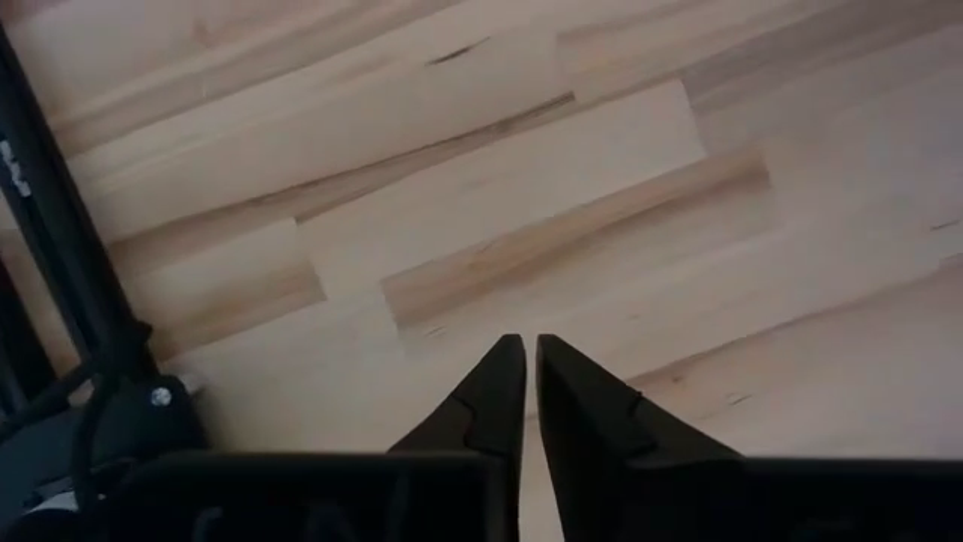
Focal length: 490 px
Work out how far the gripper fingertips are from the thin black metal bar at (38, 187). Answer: Approximately 27.7 centimetres
